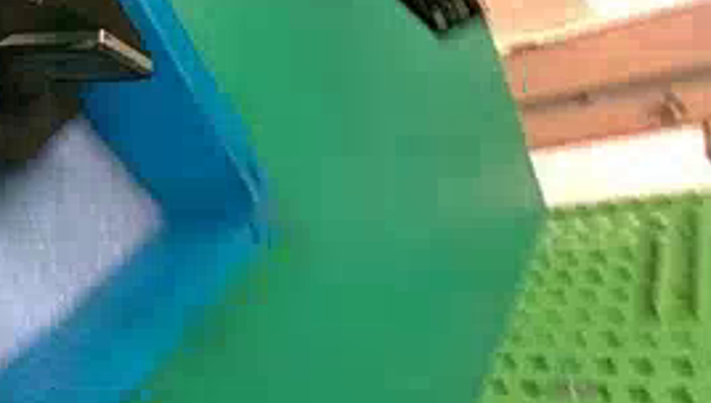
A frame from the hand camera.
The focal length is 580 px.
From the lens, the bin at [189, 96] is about 14 in away.
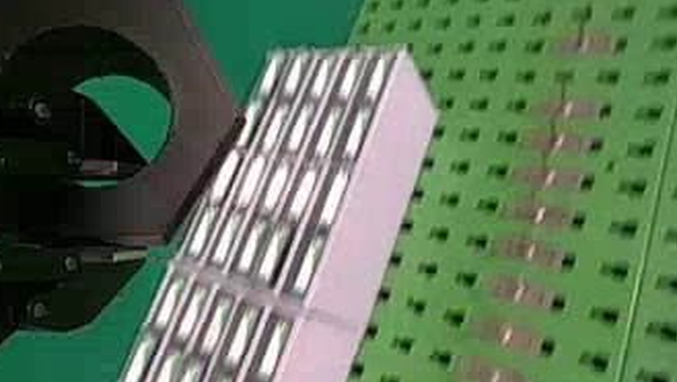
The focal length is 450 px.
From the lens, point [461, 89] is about 26 in away.
